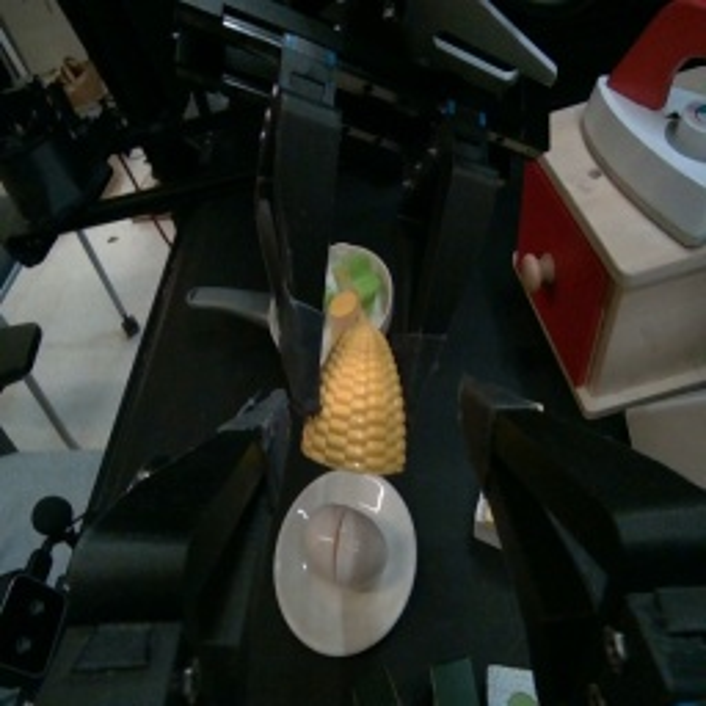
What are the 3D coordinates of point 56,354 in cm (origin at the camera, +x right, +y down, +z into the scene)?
(-112.3, 0.9, 161.3)

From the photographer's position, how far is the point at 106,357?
155.6 centimetres

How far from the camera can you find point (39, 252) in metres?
0.597

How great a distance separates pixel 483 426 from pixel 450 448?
0.689ft

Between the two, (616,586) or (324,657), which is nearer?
(616,586)

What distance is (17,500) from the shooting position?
54.0 cm

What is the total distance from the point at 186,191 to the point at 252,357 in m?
0.263

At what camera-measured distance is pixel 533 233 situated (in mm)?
350

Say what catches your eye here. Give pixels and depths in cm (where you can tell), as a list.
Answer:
- white plate (346,555): 26.6 cm
- corn (354,390)

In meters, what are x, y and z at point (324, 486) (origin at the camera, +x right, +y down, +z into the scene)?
(-0.023, 0.076, 0.323)

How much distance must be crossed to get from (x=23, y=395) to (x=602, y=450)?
72.73 inches

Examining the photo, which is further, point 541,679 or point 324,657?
point 324,657

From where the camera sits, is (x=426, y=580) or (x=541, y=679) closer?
(x=541, y=679)

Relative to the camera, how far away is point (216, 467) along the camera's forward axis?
0.096 metres

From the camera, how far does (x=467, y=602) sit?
0.881 feet

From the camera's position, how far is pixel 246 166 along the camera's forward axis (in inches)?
23.73

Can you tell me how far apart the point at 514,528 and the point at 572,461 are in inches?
1.23

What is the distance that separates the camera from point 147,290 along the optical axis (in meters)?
1.721
